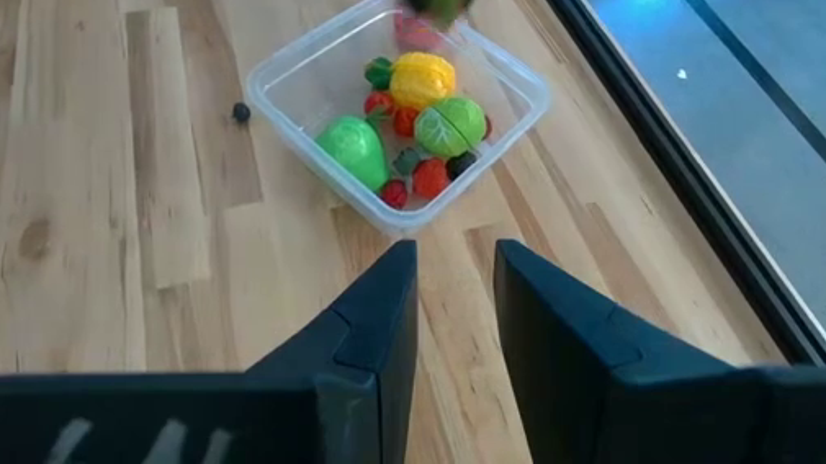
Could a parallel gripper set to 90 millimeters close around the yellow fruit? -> yes
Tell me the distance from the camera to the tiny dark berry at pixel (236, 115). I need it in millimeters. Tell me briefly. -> 433 millimeters.
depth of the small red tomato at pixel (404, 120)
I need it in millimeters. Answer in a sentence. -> The depth is 420 millimeters.
